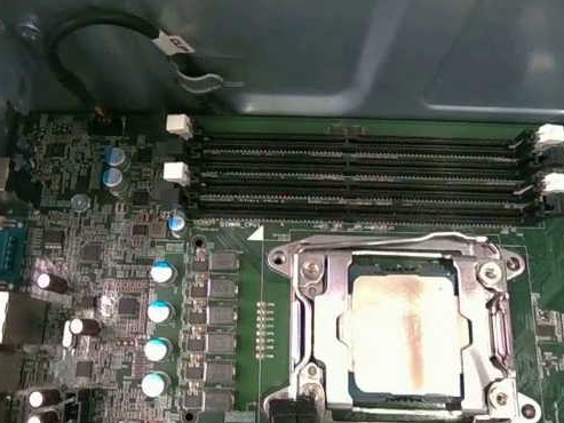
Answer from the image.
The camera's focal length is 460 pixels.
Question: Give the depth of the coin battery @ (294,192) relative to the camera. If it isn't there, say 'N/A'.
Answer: N/A

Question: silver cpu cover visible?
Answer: yes

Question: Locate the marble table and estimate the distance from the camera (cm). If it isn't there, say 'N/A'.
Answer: N/A

